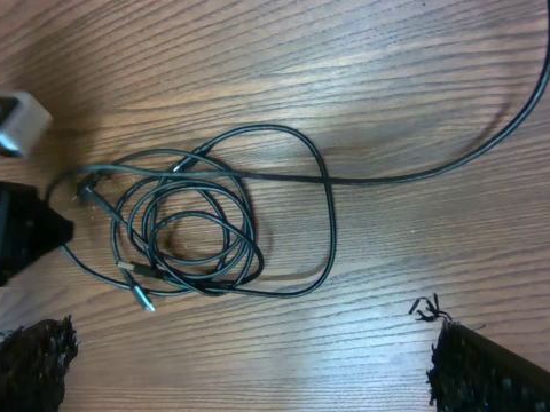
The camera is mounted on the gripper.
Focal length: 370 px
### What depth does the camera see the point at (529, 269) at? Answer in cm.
Approx. 29.1cm.

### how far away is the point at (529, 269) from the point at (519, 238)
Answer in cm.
Approx. 2.6cm.

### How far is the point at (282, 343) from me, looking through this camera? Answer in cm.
Approx. 34.7cm.

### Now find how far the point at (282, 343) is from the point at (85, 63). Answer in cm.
Approx. 30.8cm.

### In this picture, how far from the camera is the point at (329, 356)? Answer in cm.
Approx. 34.1cm.

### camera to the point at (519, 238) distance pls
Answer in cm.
Approx. 28.7cm.

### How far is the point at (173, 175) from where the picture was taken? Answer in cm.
Approx. 32.1cm.

